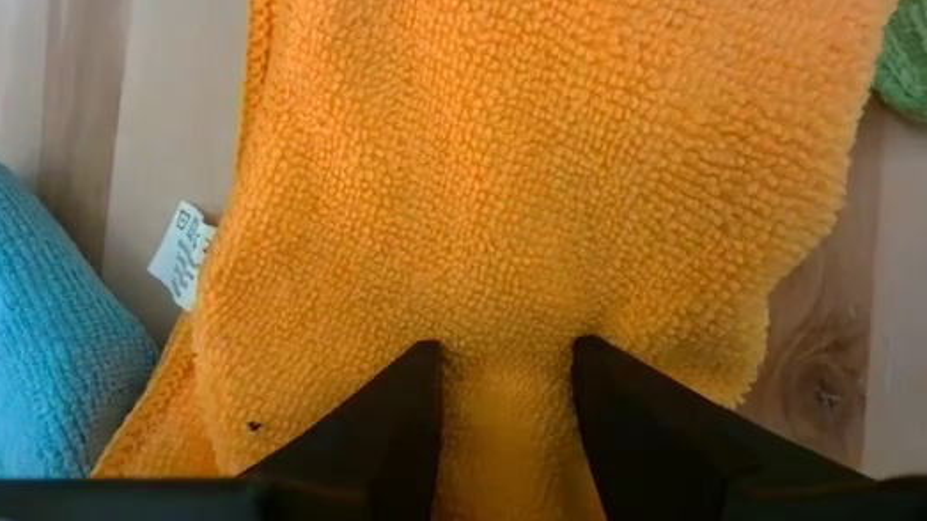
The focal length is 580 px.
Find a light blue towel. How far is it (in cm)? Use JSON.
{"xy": [16, 357], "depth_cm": 12.8}
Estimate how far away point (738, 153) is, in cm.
8.9
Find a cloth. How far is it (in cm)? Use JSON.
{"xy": [553, 114], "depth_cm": 9.5}
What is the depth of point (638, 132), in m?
0.092
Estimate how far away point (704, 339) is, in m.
0.094
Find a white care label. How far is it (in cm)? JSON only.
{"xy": [179, 257], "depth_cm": 14.1}
